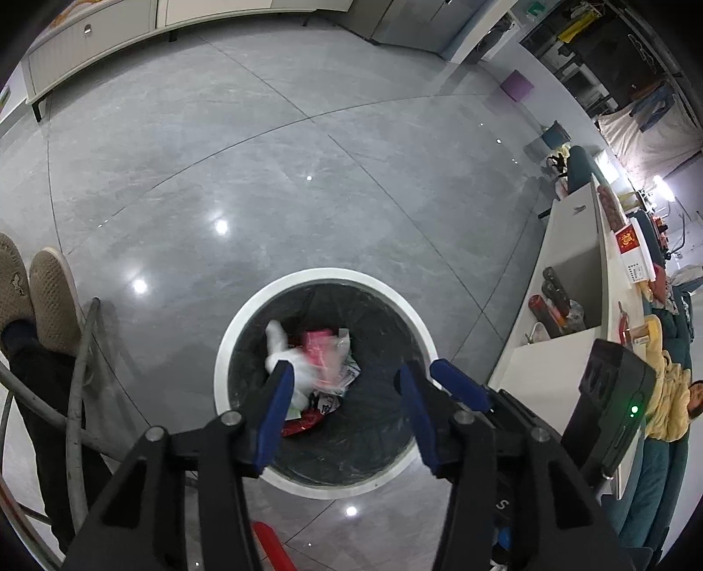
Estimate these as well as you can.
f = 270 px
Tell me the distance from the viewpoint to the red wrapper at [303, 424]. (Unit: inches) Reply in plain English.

The depth of the red wrapper at [303, 424] is 14.9 in.

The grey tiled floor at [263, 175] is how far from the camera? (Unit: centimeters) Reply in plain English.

The estimated depth of the grey tiled floor at [263, 175] from the camera is 58.8 cm.

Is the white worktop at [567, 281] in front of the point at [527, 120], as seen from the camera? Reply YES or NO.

YES

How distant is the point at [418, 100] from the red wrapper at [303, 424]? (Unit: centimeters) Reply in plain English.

The 3D distance between the red wrapper at [303, 424] and the point at [418, 100] comes to 135.8 cm.

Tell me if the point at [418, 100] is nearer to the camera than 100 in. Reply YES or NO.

YES

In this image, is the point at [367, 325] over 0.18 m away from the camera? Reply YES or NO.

YES

